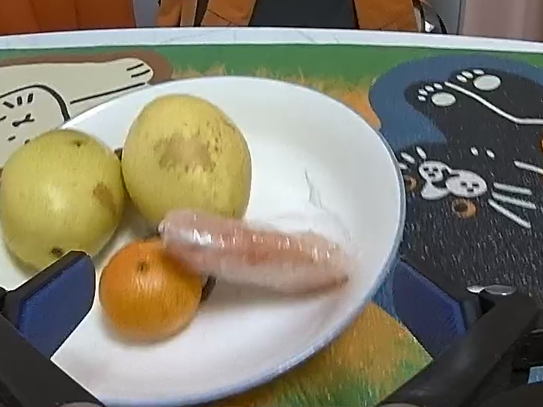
To crop this photo so the snack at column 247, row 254 stays in but the small orange at column 150, row 297 is cut off, which side should I trim from, right or left? -> Left.
With only rightward moves allowed in the camera's view, which of the small orange at column 150, row 297 or the snack should be moved to close the gap between them? -> The small orange.
